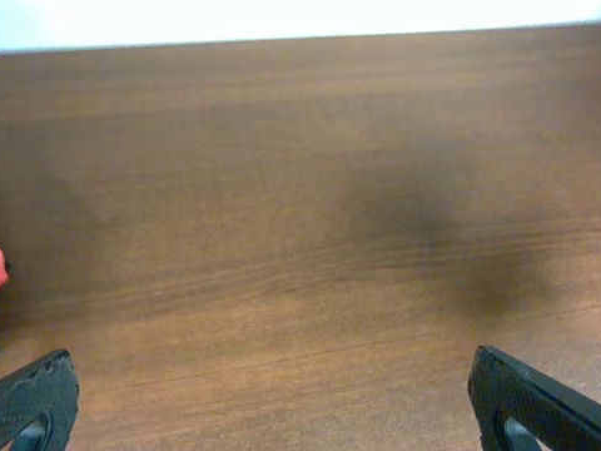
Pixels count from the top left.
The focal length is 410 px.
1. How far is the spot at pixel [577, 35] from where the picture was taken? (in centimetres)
72.3 centimetres
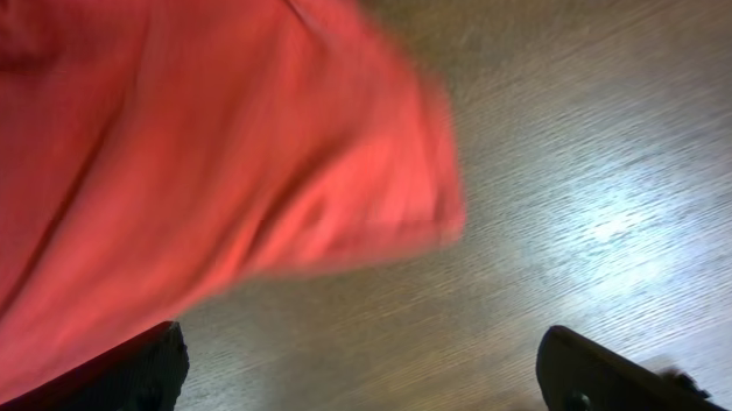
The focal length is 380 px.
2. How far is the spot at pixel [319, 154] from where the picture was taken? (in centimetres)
23.6 centimetres
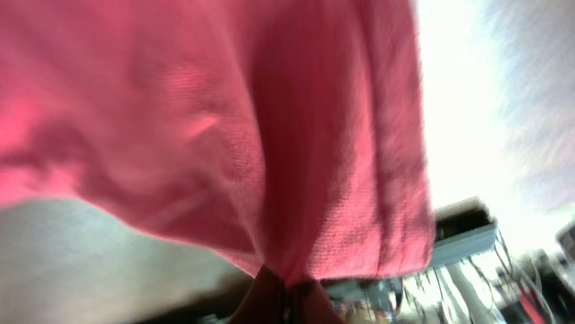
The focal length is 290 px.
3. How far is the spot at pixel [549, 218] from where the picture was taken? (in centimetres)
31.8 centimetres
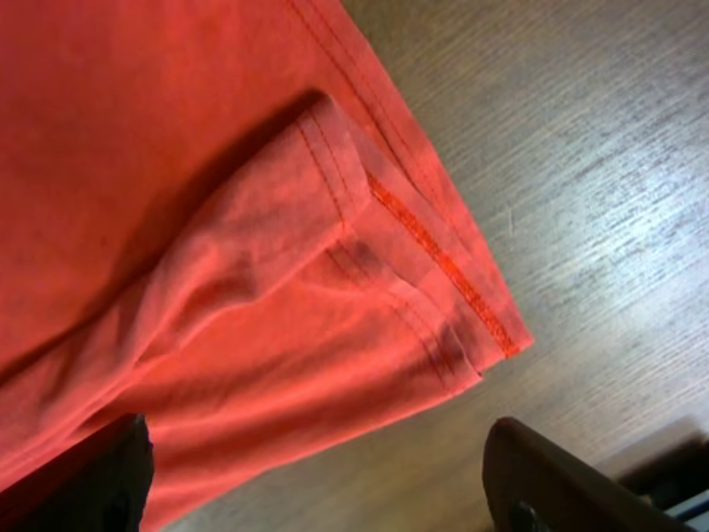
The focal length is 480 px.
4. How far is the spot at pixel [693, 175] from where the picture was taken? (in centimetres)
21.2 centimetres
